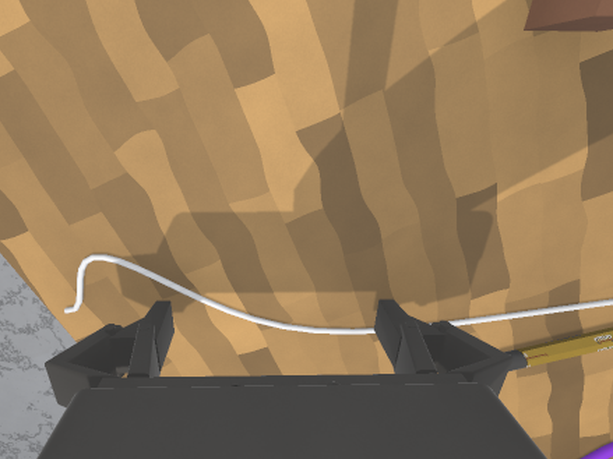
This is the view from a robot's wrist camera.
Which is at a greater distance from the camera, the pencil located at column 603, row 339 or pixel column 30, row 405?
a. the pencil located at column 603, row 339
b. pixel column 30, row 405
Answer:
b.
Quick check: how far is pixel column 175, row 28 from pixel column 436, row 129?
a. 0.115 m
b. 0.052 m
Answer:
a.
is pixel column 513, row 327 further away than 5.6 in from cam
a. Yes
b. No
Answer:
a.
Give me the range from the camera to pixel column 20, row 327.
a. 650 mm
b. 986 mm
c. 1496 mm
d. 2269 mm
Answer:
b.
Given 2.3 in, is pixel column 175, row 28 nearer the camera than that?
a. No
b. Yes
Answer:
a.
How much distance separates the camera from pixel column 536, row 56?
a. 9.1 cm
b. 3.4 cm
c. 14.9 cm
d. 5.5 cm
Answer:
c.
